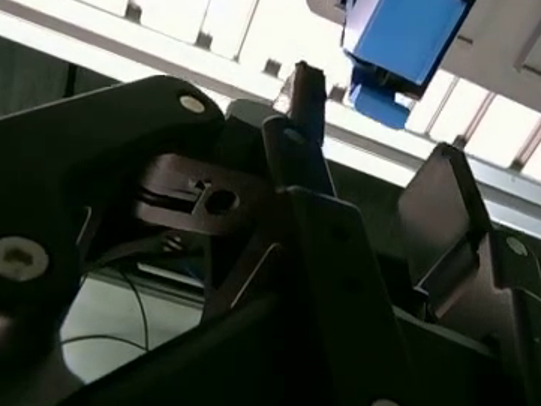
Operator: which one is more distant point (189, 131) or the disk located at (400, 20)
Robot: The disk located at (400, 20) is more distant.
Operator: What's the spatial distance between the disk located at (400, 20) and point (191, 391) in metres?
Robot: Roughly 0.123 meters.
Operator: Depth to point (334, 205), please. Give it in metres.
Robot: Depth: 0.094 meters.
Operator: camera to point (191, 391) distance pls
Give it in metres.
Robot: Close to 0.067 meters.
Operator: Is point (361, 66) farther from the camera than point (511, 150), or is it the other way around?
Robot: The farther one is point (511, 150).
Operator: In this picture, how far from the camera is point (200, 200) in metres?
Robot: The depth is 0.105 meters.
